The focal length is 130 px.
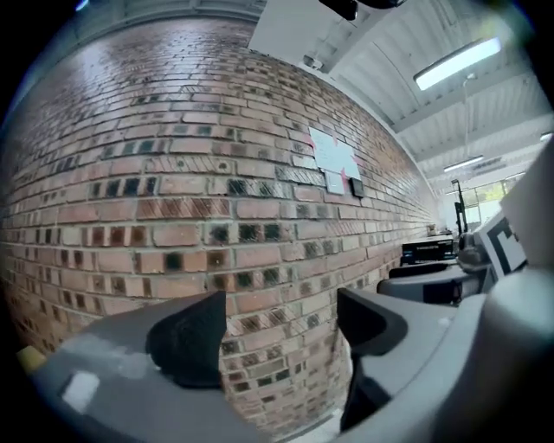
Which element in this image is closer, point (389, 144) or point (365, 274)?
point (365, 274)

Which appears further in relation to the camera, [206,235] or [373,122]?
[373,122]

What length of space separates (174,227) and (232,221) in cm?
13.6

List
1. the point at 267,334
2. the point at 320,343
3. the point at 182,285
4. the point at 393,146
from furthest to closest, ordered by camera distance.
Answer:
the point at 393,146 → the point at 320,343 → the point at 267,334 → the point at 182,285

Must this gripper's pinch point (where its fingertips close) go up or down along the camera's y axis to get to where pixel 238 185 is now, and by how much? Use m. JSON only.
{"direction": "up", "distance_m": 0.159}

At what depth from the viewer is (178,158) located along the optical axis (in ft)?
0.877

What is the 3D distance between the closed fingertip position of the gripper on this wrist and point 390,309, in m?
0.080

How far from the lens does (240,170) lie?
0.333m

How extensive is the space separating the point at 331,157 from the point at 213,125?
46.4cm

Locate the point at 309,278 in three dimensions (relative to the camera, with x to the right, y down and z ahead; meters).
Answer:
(0.086, 0.159, 0.376)

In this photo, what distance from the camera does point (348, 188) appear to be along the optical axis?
517 mm

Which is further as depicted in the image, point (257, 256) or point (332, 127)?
point (332, 127)

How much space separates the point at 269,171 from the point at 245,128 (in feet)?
0.570

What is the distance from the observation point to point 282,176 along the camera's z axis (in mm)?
386

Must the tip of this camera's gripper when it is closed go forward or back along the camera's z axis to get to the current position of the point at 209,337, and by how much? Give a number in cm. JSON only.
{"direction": "back", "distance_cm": 5.6}

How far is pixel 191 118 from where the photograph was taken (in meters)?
0.288

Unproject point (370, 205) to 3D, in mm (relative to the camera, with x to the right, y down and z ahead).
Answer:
(454, -103, 583)

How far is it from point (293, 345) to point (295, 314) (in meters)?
0.112

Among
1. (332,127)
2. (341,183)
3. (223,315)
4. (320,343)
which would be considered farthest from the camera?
(332,127)

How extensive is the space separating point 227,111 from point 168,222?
39.9 cm

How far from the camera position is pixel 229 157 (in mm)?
326

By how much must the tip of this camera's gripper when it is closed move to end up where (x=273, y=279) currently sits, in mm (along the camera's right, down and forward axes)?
(-28, 89, 219)

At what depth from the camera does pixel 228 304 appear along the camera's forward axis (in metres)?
0.273

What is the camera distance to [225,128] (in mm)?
330

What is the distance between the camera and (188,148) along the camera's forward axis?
280mm

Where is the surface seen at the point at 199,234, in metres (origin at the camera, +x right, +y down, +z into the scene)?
(-0.186, 0.021, 0.271)

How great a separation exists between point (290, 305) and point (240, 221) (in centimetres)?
27.2
